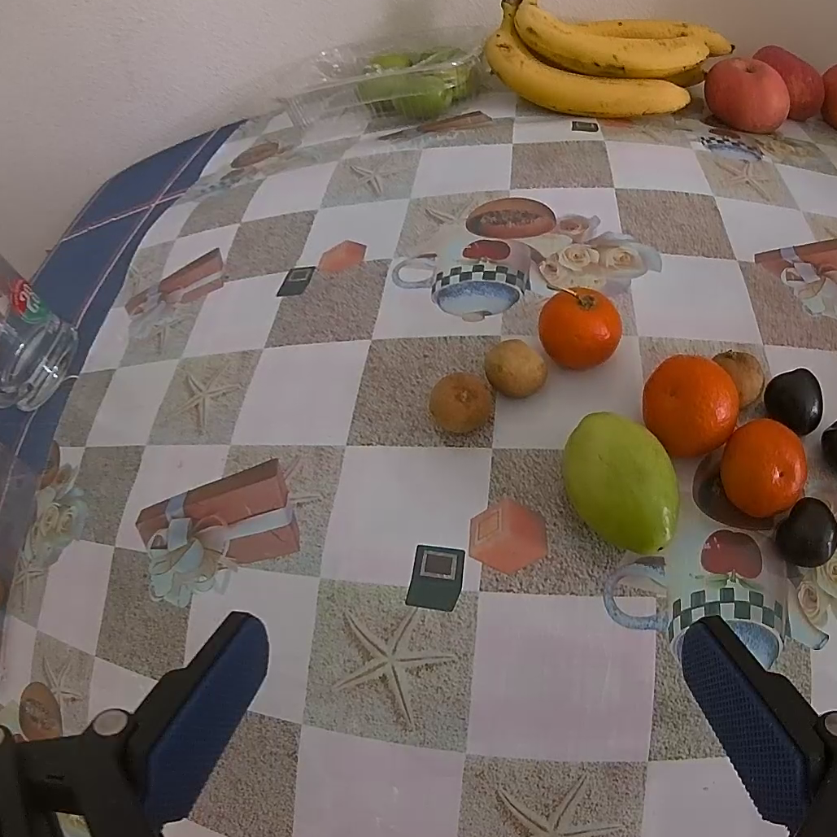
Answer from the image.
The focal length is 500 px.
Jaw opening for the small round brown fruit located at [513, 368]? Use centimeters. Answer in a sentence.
The real-world width of the small round brown fruit located at [513, 368] is close to 2.4 cm.

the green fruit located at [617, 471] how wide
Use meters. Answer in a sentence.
The green fruit located at [617, 471] has a width of 0.049 m.

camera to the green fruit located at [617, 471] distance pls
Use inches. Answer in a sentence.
Along the camera's viewing axis, the green fruit located at [617, 471] is 6.4 in out.

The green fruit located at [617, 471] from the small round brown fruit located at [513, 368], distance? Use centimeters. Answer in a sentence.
The distance of the green fruit located at [617, 471] from the small round brown fruit located at [513, 368] is about 6.7 cm.

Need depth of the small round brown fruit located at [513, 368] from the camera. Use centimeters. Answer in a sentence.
From the viewpoint of this photo, the small round brown fruit located at [513, 368] is 20.4 cm away.

